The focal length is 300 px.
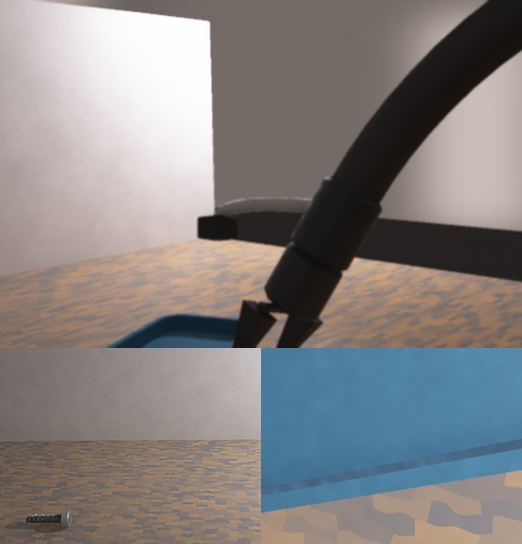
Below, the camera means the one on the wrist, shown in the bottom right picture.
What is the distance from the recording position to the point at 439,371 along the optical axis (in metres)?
0.115

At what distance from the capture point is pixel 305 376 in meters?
0.134

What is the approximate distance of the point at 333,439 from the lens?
13.4 centimetres

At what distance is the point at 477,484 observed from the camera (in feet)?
0.398

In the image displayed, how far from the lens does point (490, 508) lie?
0.399 feet
